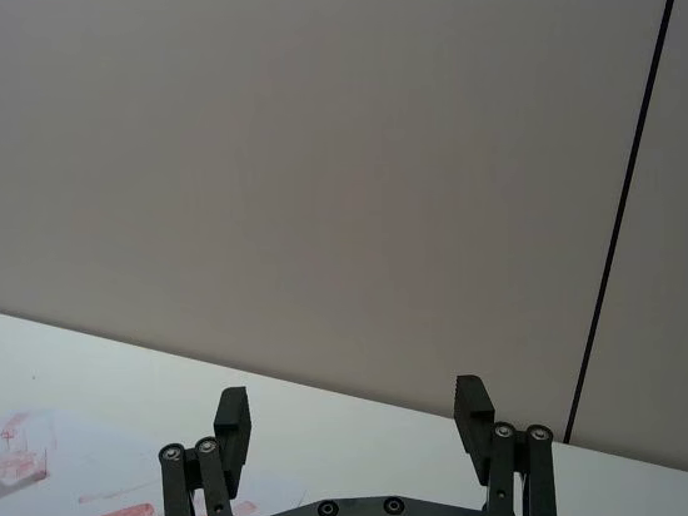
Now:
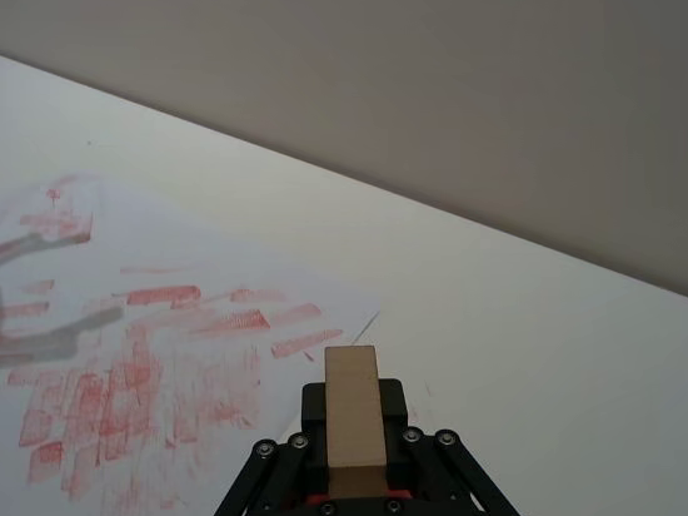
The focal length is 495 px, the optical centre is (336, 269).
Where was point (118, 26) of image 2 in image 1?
[57, 272]
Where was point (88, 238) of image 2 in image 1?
[45, 474]
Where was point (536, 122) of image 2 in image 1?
[396, 330]
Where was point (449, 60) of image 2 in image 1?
[328, 292]
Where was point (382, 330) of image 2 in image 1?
hidden
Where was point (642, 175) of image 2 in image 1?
[473, 360]
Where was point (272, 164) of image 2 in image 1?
[200, 375]
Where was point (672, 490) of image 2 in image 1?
out of view
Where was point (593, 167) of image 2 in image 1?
[441, 357]
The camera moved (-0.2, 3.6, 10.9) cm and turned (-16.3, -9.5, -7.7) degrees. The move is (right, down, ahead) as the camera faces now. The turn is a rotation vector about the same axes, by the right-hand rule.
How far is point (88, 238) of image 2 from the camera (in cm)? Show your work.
Match in image 1: (45, 474)
Lens distortion: small
With the camera's turn undone = (45, 474) rotated by (16.3, 9.5, 7.7) degrees = (147, 284)
Disparity in x = 147 − 88 = 59 px
Pixels from centre = 147 − 336 = -189 px
Depth = (focal length × move right − pixels from centre × move ahead) / disparity = (495 × (-0.2) − (-189) × 10.9) / 59 = (-99 − (-2060.1)) / 59 = 1961.1 / 59 = 33.2 cm
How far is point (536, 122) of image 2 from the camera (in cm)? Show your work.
Match in image 1: (396, 330)
Lens distortion: small
With the camera's turn undone = (396, 330) rotated by (16.3, 9.5, 7.7) degrees = (483, 202)
Disparity in y = 202 − 122 = 80 px
Pixels from centre = 202 − 269 = -67 px
Depth = (focal length × move down − pixels from centre × move ahead) / disparity = (495 × 3.6 − (-67) × 10.9) / 80 = (1782 − (-730.3)) / 80 = 2512.3 / 80 = 31.4 cm
